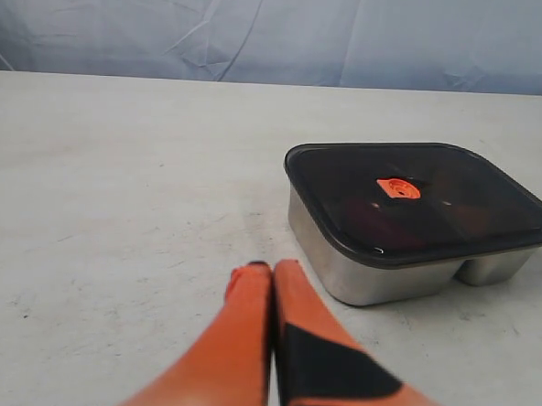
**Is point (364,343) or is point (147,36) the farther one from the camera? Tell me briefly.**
Comparing point (364,343) with point (147,36), the object at greater depth is point (147,36).

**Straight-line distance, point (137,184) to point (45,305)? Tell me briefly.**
The actual distance between point (137,184) and point (45,305) is close to 158 millimetres.

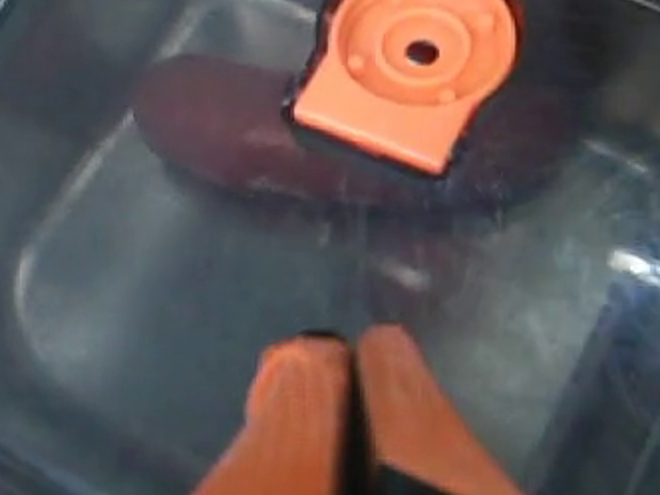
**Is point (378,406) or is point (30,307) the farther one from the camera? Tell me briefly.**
Comparing point (378,406) with point (30,307), the object at greater depth is point (30,307).

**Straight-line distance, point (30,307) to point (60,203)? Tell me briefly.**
The actual distance between point (30,307) and point (60,203) is close to 23 millimetres.

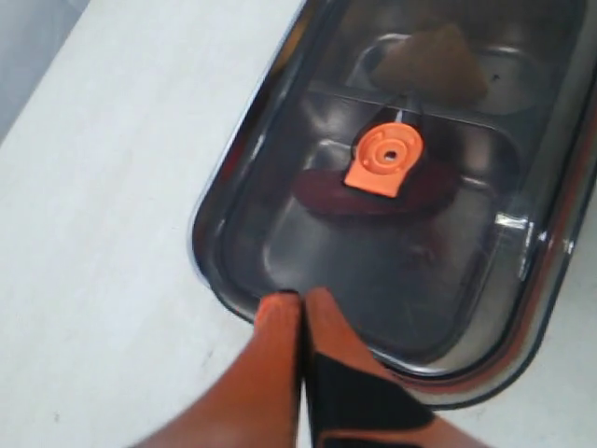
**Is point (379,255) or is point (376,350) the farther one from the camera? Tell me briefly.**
Comparing point (379,255) with point (376,350), the object at greater depth is point (379,255).

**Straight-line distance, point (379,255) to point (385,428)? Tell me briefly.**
The actual distance between point (379,255) and point (385,428) is close to 207 millimetres.

